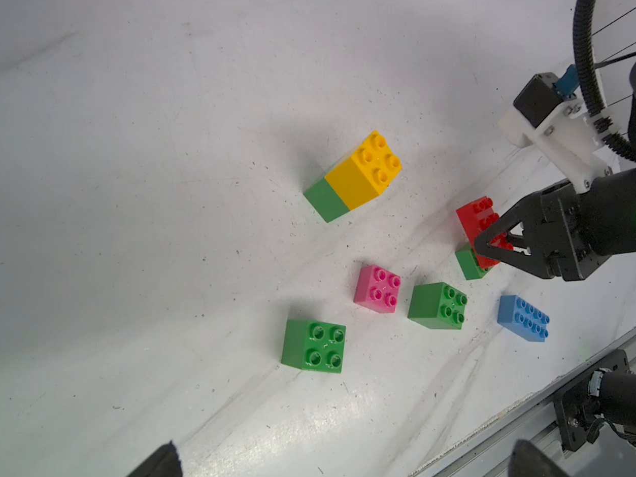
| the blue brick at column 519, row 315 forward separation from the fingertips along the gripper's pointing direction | 250 millimeters |
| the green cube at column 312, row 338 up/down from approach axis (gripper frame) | 58 millimeters down |
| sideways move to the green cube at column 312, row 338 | 12 millimeters to the left |
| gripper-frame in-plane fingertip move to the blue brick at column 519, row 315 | 207 millimeters to the right, then 130 millimeters down |
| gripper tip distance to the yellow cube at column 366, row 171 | 170 millimeters |
